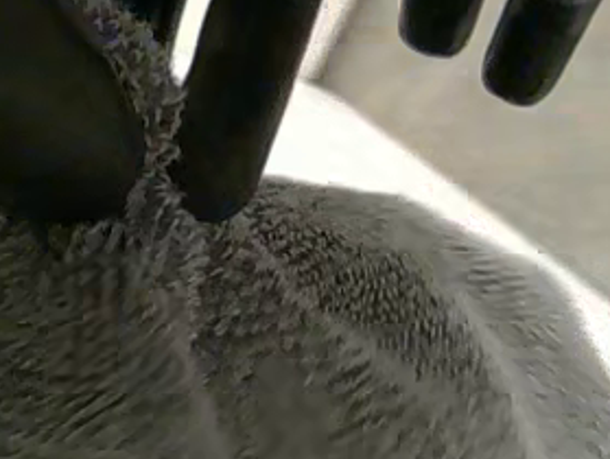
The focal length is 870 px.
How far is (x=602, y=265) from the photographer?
2.461ft

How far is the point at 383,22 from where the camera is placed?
3.085ft

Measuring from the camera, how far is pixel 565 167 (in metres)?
0.78

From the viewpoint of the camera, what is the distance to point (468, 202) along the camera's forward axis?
82.5 centimetres

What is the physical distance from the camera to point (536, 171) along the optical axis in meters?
0.80
